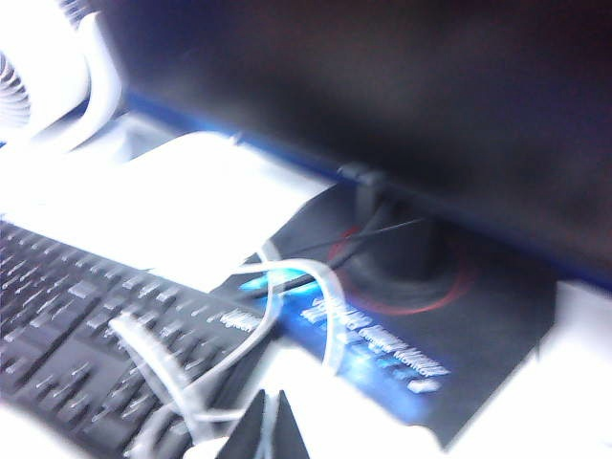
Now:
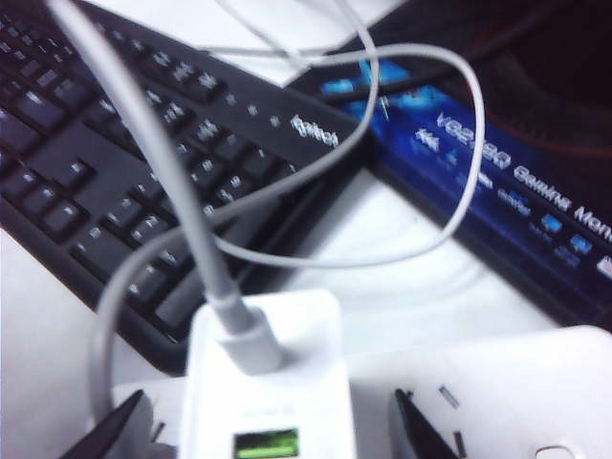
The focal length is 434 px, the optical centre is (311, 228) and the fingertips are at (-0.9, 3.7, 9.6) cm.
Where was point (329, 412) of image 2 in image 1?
out of view
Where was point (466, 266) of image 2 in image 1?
[351, 392]
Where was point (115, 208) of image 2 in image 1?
[107, 400]
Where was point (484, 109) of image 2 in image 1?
[341, 293]
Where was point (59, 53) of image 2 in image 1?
[51, 288]
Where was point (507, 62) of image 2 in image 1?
[354, 263]
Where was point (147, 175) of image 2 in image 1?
[127, 372]
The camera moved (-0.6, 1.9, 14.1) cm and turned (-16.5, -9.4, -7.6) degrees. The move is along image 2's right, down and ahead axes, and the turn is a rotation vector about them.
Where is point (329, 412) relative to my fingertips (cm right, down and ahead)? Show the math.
In image 1: out of view, so can't triangulate
Depth ≈ 8.6 cm
Right of the camera = (x − centre x) × depth ÷ focal length = (329 − 311) × 8.6 ÷ 434 = 0.4 cm
Down from the camera = (y − centre y) × depth ÷ focal length = (412 − 228) × 8.6 ÷ 434 = 3.6 cm
From the fingertips = (right, down, depth) − fingertips = (0.4, 3.6, 8.6) − (-0.9, 3.7, 9.6) = (1.3, -0.1, -1.0) cm
Is that point where the fingertips would close? yes
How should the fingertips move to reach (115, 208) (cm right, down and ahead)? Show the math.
In image 1: (107, 400)
Lens distortion: small
With the camera's turn undone = (107, 400) rotated by (16.5, 9.4, 7.6) degrees = (187, 241)
Shift in x = 187 − 115 = 72 px
Pixels from centre = 187 − 311 = -124 px
Depth = (focal length × move right − pixels from centre × move ahead) ÷ shift = (434 × (-0.6) − (-124) × 14.1) ÷ 72 = (-260.4 − (-1748.4)) ÷ 72 = 1488 ÷ 72 = 20.7 cm
Right of the camera = (x − centre x) × depth ÷ focal length = (115 − 311) × 20.7 ÷ 434 = -9.3 cm
Down from the camera = (y − centre y) × depth ÷ focal length = (208 − 228) × 20.7 ÷ 434 = -1.0 cm
From the fingertips = (right, down, depth) − fingertips = (-9.3, -1.0, 20.7) − (-0.9, 3.7, 9.6) = (-8.4, -4.7, 11.1) cm
Is that point where the fingertips would close? no
